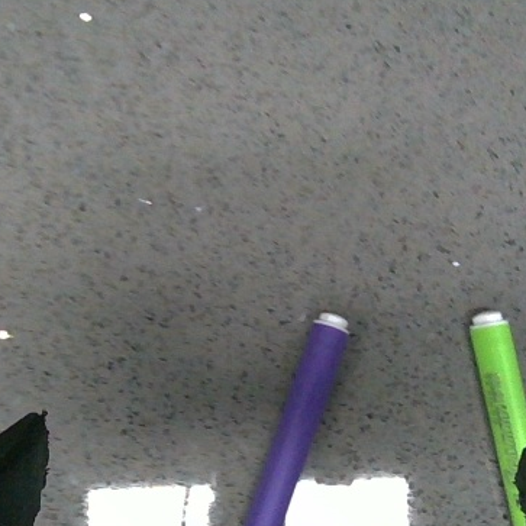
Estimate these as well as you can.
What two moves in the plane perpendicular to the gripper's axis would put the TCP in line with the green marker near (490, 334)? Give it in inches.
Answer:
right: 3.9 inches; down: 2.2 inches
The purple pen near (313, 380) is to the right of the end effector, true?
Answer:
yes
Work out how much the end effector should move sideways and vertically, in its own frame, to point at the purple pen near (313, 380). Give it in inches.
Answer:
right: 1.0 inches; down: 2.7 inches
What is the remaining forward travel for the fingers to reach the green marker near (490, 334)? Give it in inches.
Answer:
roughly 4.9 inches
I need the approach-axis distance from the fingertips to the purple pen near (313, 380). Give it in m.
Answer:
roughly 0.112 meters
